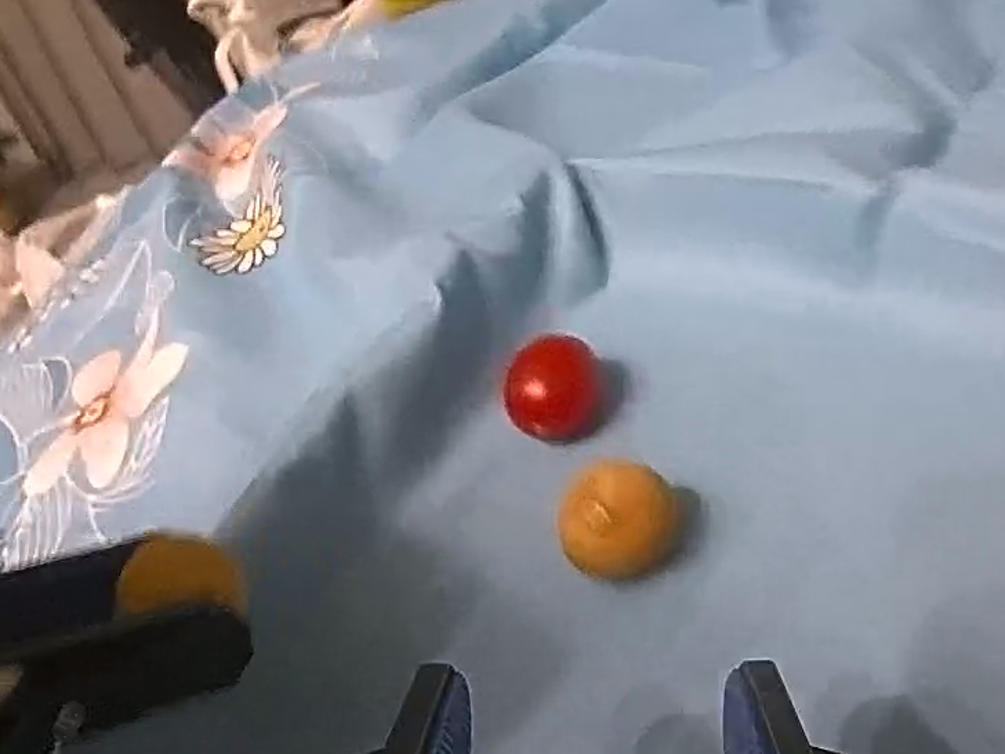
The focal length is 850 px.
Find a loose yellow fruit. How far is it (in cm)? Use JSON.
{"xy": [616, 519], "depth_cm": 18.1}
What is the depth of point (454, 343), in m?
0.234
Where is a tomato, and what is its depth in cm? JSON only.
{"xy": [554, 388], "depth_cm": 21.7}
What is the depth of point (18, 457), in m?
0.296
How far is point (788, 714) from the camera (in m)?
0.102
